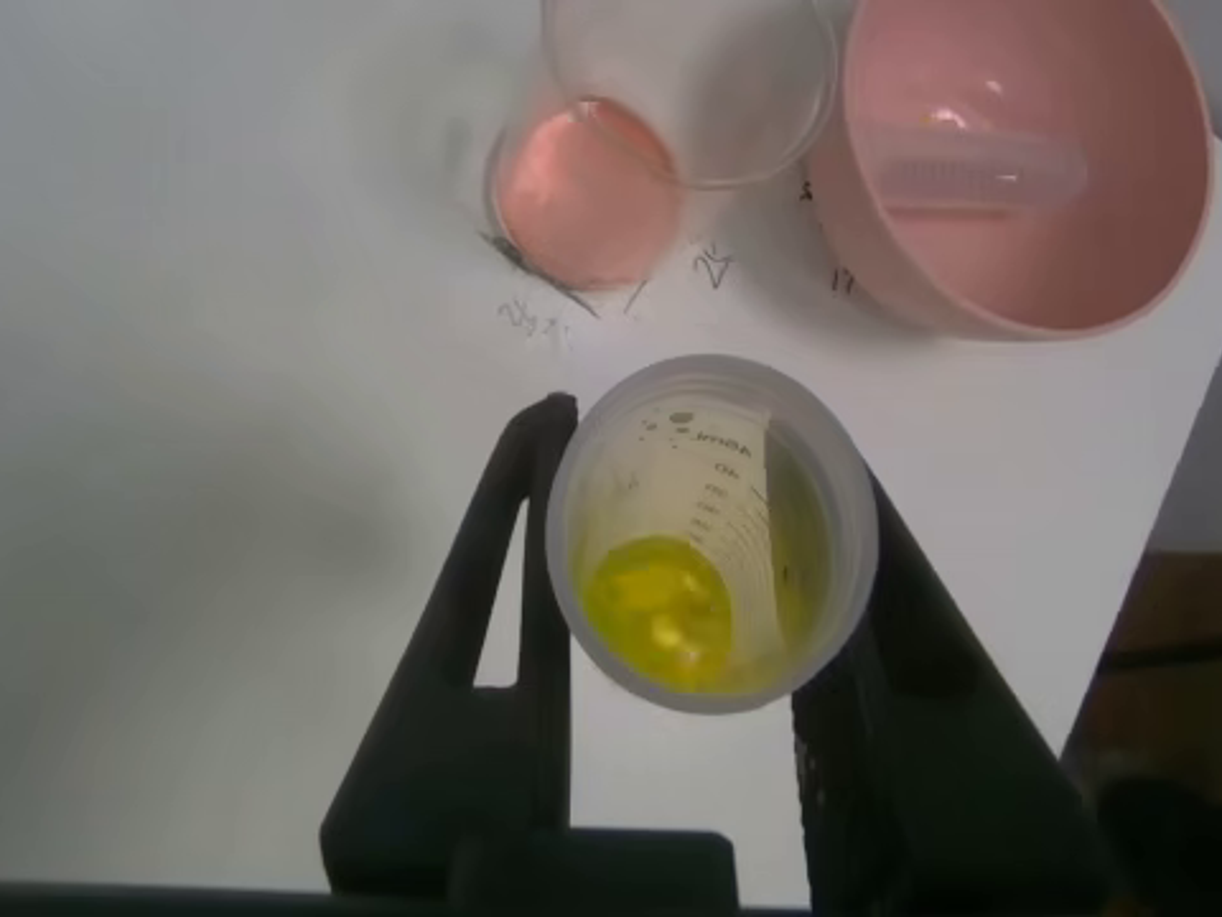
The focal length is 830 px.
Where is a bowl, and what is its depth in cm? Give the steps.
Position in the image: (1062, 72)
Edge pixels: (810, 169), (1210, 169)
Apparent size = 1210 − 810 = 400 px
Physical size ≈ 14.4 cm
Depth = focal length × physical size / apparent size = 830 × 14.4 / 400 = 29.9 cm
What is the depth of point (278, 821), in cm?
26.4
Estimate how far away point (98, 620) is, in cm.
25.6
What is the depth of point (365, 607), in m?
0.276
